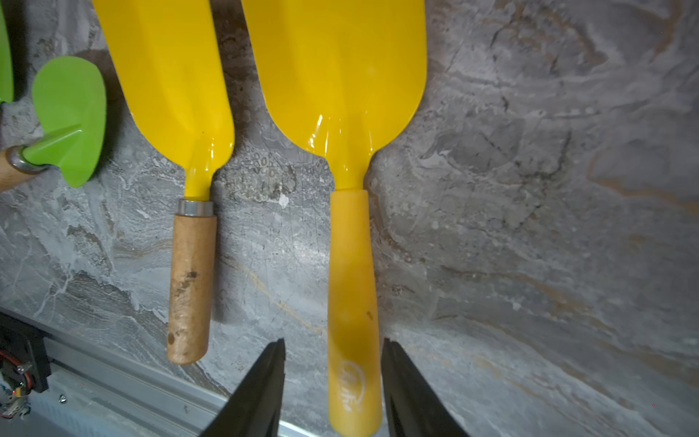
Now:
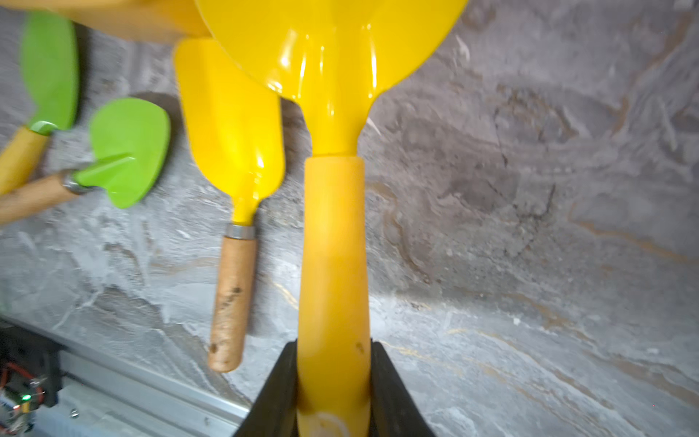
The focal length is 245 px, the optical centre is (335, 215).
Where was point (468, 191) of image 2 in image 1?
[457, 147]
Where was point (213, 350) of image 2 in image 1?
[171, 340]
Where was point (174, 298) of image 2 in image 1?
[141, 284]
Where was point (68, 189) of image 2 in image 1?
[17, 168]
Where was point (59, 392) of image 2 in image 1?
[48, 378]
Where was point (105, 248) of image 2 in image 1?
[69, 232]
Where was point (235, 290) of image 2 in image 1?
[190, 274]
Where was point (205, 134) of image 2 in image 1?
[146, 95]
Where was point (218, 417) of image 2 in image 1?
[196, 405]
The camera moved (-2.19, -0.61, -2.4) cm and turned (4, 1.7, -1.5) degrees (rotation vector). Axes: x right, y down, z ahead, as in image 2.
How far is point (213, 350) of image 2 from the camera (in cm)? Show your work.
In image 1: (171, 340)
Lens distortion: small, but non-square pixels can throw off triangulation
Depth by eye ≈ 15.6 cm
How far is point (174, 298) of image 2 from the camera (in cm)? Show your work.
In image 1: (141, 284)
Lens distortion: small
Without the rotation = (141, 284) rotated by (-4, -1.7, 1.5) degrees = (122, 299)
Shift in x = 122 - 174 = -52 px
Pixels from centre = 122 - 335 = -213 px
Depth = (focal length * move right - pixels from centre * move ahead) / shift = (245 * (-2.19) - (-213) * (-2.4)) / (-52) = (-536.55 - 511.2) / (-52) = -1047.75 / (-52) = 20.1 cm
